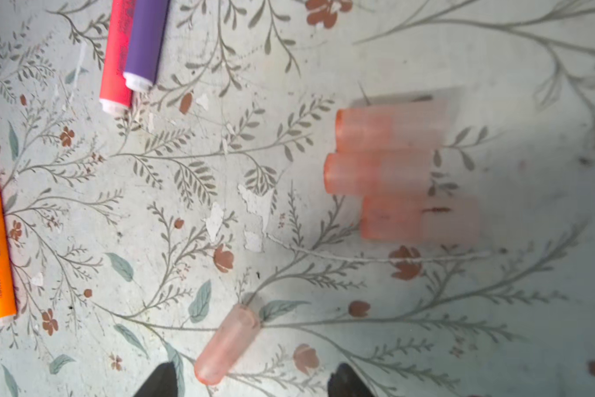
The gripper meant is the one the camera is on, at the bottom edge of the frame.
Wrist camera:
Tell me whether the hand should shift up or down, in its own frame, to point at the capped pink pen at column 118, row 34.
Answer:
up
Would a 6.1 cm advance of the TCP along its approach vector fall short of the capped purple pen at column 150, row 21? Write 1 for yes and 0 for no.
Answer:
1
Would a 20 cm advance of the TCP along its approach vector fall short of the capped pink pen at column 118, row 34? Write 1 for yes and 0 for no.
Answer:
0
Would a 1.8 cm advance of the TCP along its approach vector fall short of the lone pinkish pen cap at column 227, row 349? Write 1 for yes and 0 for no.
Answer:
1
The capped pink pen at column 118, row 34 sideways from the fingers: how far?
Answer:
left 0.072 m
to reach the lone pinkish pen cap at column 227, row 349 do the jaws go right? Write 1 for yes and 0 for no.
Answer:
0
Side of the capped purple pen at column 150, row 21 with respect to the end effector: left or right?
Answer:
left
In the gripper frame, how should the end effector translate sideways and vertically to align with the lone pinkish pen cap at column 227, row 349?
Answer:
left 0.011 m, down 0.024 m
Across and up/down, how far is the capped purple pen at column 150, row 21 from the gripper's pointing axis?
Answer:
left 0.052 m, up 0.102 m
